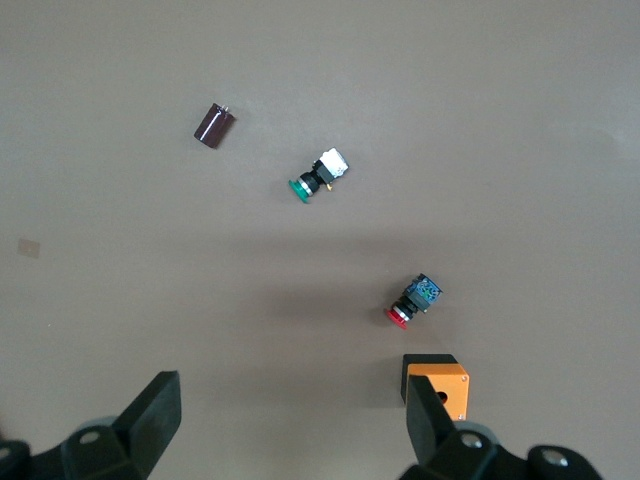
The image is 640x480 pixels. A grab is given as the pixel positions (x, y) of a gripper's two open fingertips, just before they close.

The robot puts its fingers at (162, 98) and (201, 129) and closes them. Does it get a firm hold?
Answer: No

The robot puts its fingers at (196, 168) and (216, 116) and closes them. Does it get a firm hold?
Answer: No

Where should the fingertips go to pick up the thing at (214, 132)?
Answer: [[200, 115], [232, 138]]

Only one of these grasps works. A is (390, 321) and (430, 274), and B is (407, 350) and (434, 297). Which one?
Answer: A

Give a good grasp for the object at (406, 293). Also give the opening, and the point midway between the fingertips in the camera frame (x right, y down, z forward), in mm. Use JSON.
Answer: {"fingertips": [[383, 312], [439, 283]], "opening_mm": 90, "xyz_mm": [128, 81, 557]}

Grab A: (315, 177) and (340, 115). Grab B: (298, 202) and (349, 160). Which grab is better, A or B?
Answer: B

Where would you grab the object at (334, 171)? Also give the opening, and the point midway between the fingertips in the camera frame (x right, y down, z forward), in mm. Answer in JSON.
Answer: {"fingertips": [[306, 159], [334, 195]], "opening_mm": 61, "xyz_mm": [-3, -86, 525]}

